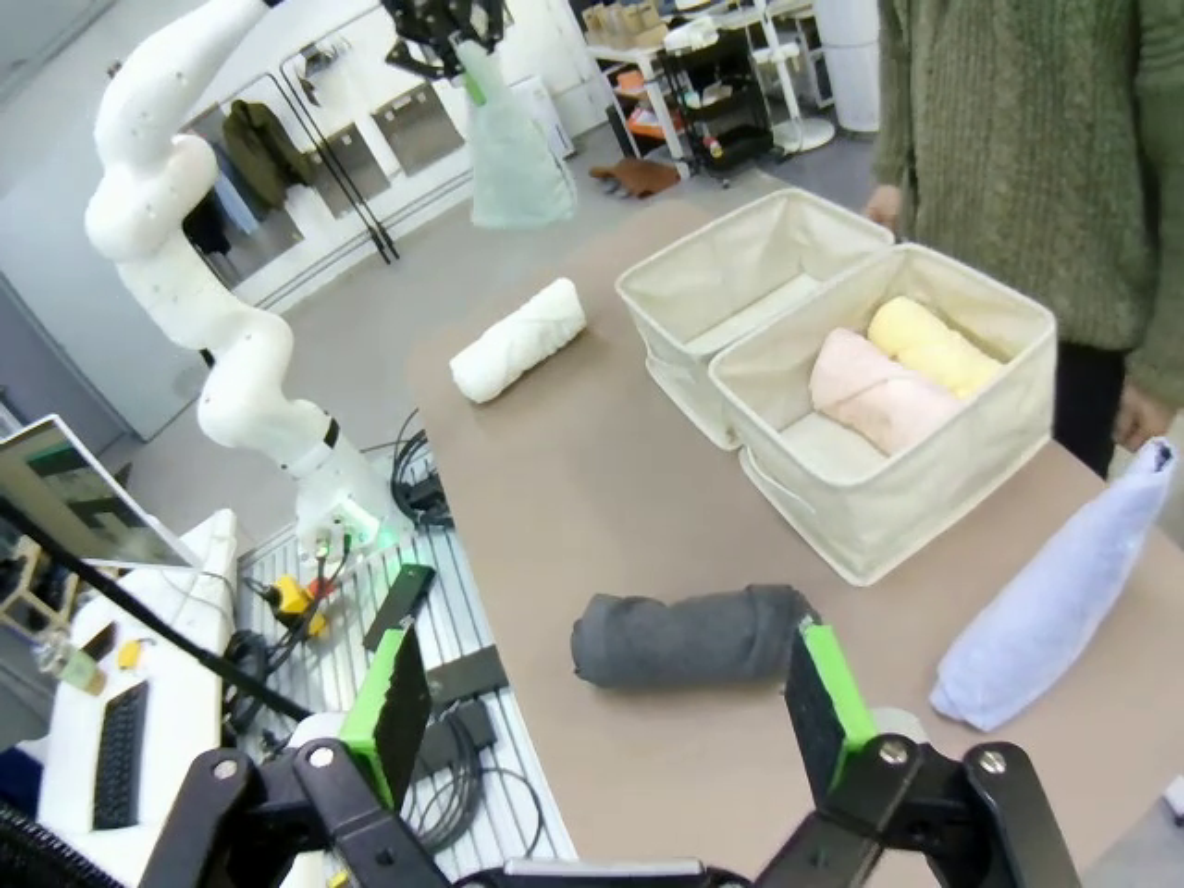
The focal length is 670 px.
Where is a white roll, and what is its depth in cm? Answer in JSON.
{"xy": [548, 322], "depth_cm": 94.8}
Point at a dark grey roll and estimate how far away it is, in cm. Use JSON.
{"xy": [726, 637], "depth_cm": 50.9}
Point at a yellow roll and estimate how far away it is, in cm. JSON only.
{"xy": [907, 332], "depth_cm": 64.1}
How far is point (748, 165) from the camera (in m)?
3.08
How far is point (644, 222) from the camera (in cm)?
117.3
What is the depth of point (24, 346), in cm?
336.5
